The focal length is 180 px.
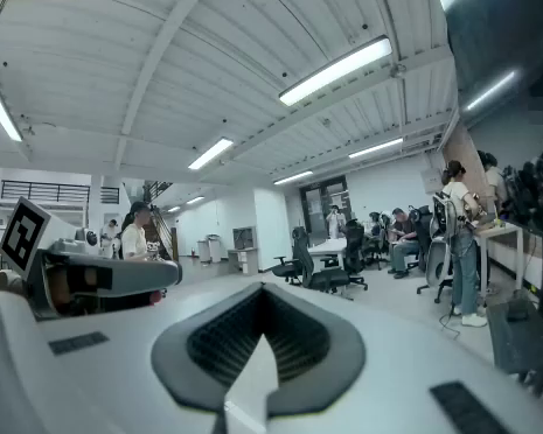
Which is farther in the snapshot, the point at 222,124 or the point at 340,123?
the point at 340,123

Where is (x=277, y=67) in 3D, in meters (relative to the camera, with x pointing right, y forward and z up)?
(0.071, 1.515, 1.604)

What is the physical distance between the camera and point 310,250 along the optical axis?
2.721 meters

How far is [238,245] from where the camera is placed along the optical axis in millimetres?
4894

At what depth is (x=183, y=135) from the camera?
8.224 feet

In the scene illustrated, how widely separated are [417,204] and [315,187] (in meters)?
2.904

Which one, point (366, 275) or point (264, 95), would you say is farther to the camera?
point (366, 275)

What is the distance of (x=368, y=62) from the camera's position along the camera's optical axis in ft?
3.609

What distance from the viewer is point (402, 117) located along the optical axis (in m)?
2.647

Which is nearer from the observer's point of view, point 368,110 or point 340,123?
point 368,110

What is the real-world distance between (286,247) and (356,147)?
10.598ft

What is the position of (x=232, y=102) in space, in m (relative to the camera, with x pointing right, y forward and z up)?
(-0.498, 1.976, 1.481)

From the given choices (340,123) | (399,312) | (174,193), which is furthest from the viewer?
(174,193)

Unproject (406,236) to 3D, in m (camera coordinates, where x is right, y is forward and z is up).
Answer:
(2.304, 2.610, -0.368)

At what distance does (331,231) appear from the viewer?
3660mm

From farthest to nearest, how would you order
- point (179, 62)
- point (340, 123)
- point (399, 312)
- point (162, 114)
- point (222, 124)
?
point (340, 123) → point (222, 124) → point (162, 114) → point (399, 312) → point (179, 62)

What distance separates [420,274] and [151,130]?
482.9 cm

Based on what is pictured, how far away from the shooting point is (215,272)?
449.0 cm

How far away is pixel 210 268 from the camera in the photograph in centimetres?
441.7

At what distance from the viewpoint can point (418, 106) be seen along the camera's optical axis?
7.528ft

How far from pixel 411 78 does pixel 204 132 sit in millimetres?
3229

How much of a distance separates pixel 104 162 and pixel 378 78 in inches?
187.44

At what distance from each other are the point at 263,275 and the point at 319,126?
3.486 meters
